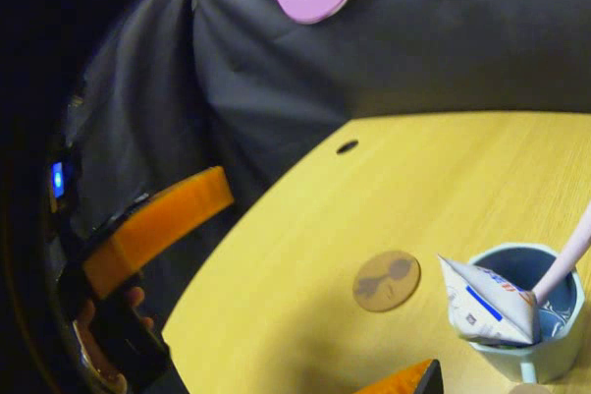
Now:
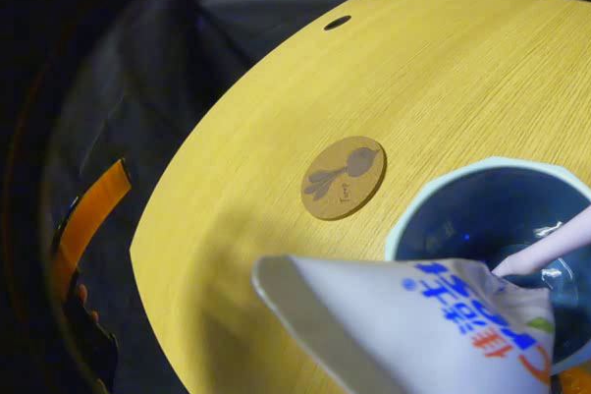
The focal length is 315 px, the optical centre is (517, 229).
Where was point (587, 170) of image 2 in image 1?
hidden
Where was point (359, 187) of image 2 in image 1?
[403, 286]
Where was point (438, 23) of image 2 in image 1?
[436, 150]
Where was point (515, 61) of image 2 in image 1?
[503, 180]
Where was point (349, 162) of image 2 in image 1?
[391, 270]
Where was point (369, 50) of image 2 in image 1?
[385, 176]
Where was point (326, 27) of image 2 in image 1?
[337, 151]
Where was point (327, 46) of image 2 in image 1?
[344, 171]
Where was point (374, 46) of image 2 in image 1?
[388, 173]
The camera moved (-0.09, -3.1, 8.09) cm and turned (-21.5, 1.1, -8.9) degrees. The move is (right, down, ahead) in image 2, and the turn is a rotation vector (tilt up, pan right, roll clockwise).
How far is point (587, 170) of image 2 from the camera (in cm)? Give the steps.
Same point in image 1: hidden, so can't triangulate
Depth by eye ≈ 20.8 cm
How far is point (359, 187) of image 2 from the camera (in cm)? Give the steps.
Same point in image 1: (403, 286)
Lens distortion: too large to triangulate
Depth by eye ≈ 21.8 cm
